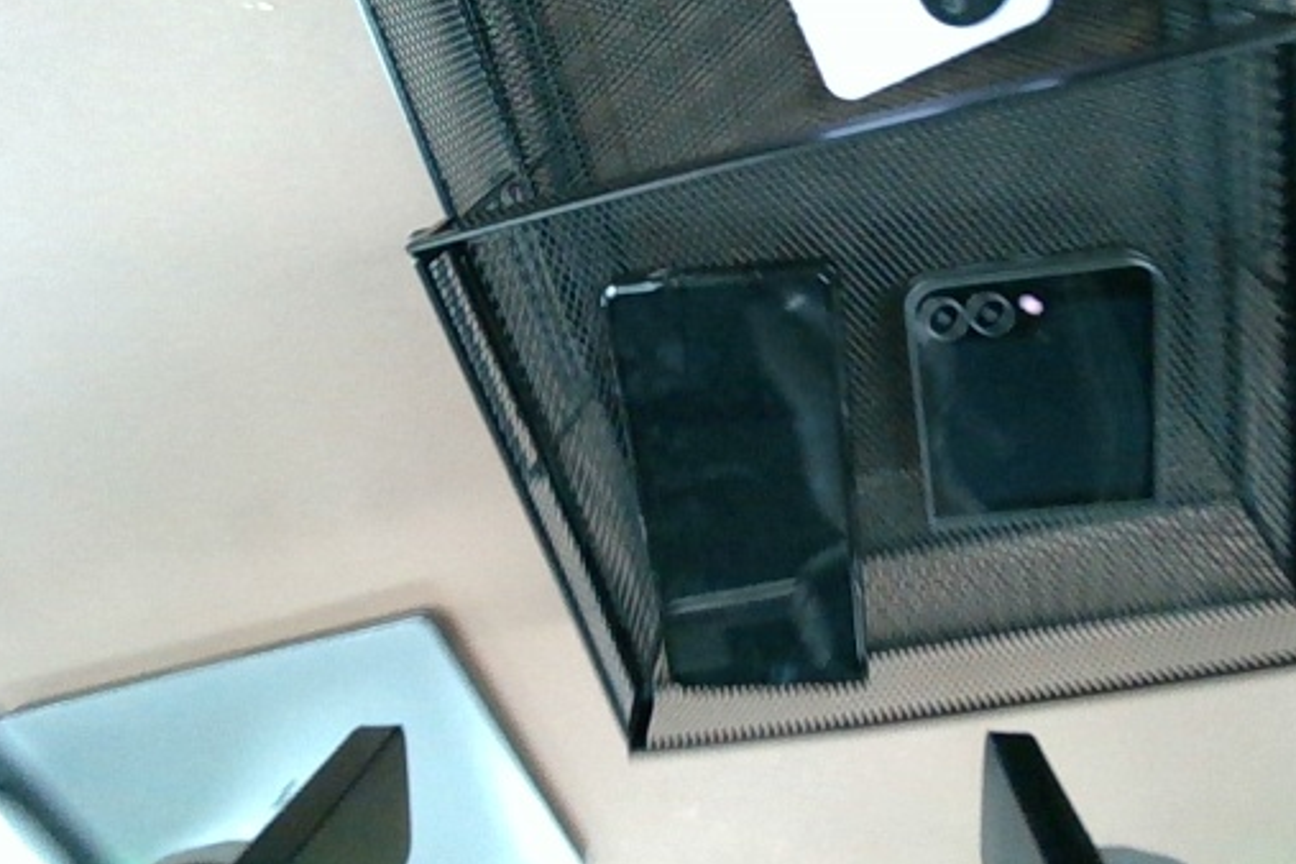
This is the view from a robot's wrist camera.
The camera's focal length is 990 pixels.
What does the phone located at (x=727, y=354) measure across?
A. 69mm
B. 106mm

A. 69mm

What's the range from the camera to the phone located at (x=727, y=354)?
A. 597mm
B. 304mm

B. 304mm

